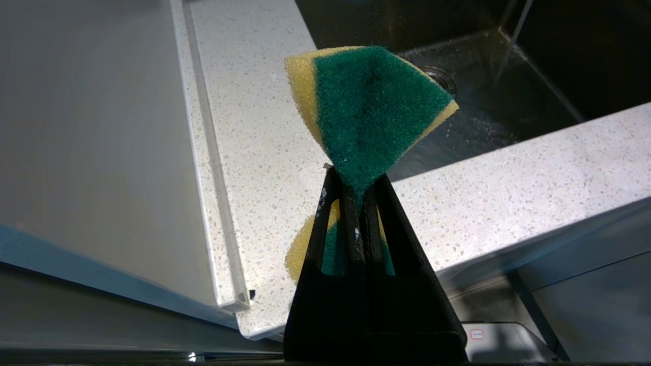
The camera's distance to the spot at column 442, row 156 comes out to 60.5 centimetres.
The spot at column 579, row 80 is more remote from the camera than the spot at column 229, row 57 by 18.4 centimetres.
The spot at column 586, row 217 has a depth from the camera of 31.2 centimetres.
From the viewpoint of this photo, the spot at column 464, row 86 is 71.6 centimetres away.
